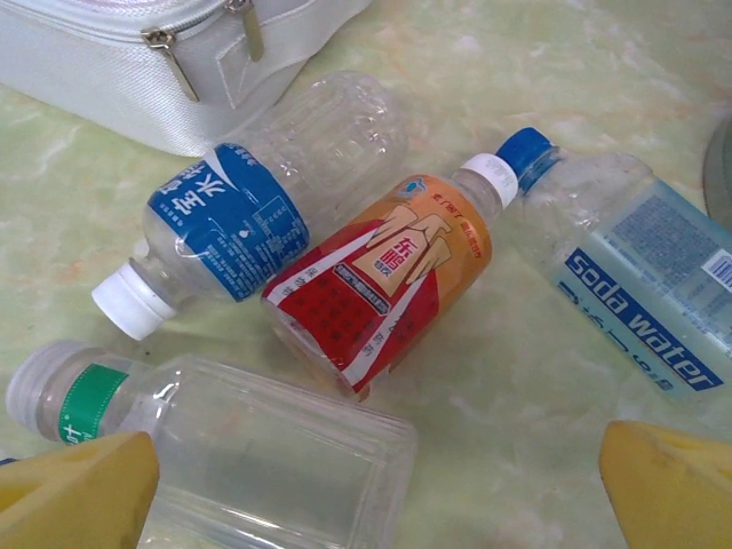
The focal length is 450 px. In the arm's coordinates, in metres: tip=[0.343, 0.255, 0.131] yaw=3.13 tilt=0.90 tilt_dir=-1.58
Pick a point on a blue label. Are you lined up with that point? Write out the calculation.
Blue label: pixel (224, 205)
Where the gripper would land if lowered vertically: (379, 466)
Gap right in the image ≈ -0.061 m
Gap up in the image ≈ 0.099 m
Image right, in the arm's axes = (cos(yaw), sin(yaw)) = (cos(3.13), sin(3.13)) = (-1.000, 0.012)
Image up, in the arm's axes = (-sin(yaw), cos(yaw)) = (-0.012, -1.000)
Move = gap right · image right + gap up · image up = -0.061 · (-1.000, 0.012) + 0.099 · (-0.012, -1.000) = (0.060, -0.100) m
New position = tip + move = (0.343, 0.255) + (0.060, -0.100) = (0.403, 0.155) m
Distance to move = √(0.060² + (-0.100)²) = 0.117 m
Lined up (within 0.02 m)? 0.117 ≥ 0.02, so no
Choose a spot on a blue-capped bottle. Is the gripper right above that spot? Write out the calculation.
Blue-capped bottle: pixel (642, 262)
Where the gripper would land if lowered vertically: (379, 466)
Gap right in the image ≈ 0.109 m
Gap up in the image ≈ 0.075 m
Image right, in the arm's axes = (cos(yaw), sin(yaw)) = (cos(3.13), sin(3.13)) = (-1.000, 0.012)
Image up, in the arm's axes = (-sin(yaw), cos(yaw)) = (-0.012, -1.000)
Move = gap right · image right + gap up · image up = 0.109 · (-1.000, 0.012) + 0.075 · (-0.012, -1.000) = (-0.110, -0.074) m
New position = tip + move = (0.343, 0.255) + (-0.110, -0.074) = (0.233, 0.181) m
Distance to move = √((-0.110)² + (-0.074)²) = 0.133 m
Lined up (within 0.02 m)? 0.133 ≥ 0.02, so no
